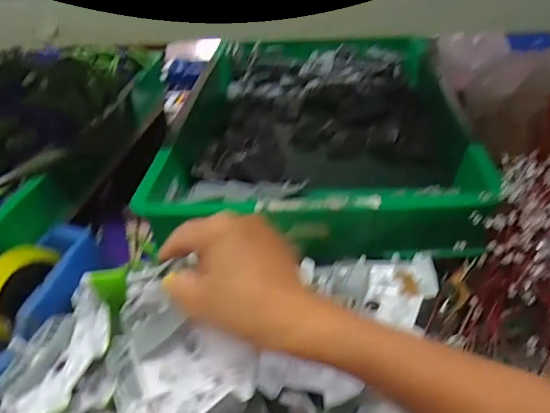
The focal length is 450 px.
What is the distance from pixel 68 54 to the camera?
834 millimetres

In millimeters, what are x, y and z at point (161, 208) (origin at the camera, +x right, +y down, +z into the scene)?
(-113, 2, 463)

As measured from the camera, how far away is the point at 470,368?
21.3 cm

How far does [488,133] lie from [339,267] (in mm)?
327

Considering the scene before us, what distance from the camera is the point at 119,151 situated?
2.479ft

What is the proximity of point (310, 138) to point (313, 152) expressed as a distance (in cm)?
3.4

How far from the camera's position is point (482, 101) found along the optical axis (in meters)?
0.620

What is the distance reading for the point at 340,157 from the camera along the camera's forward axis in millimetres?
642

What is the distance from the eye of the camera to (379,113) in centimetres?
68.1

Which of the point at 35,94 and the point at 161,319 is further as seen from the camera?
the point at 35,94

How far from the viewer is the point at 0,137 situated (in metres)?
0.626

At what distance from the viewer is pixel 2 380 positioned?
0.421 m

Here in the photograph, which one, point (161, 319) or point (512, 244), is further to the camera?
point (512, 244)

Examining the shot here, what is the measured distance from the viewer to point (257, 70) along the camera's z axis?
0.840 m

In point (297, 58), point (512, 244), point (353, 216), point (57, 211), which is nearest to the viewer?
point (512, 244)

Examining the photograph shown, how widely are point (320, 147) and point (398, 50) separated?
0.287 m

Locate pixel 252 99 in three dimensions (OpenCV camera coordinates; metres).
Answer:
(-0.038, -0.183, 0.779)

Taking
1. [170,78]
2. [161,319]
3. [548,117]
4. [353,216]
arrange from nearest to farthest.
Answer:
[161,319] < [353,216] < [548,117] < [170,78]

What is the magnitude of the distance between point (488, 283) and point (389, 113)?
13.61 inches

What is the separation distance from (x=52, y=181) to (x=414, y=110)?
49.7cm

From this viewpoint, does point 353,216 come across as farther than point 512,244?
Yes

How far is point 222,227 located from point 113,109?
53.9cm

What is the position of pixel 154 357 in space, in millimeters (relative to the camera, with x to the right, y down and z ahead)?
(-87, 109, 335)
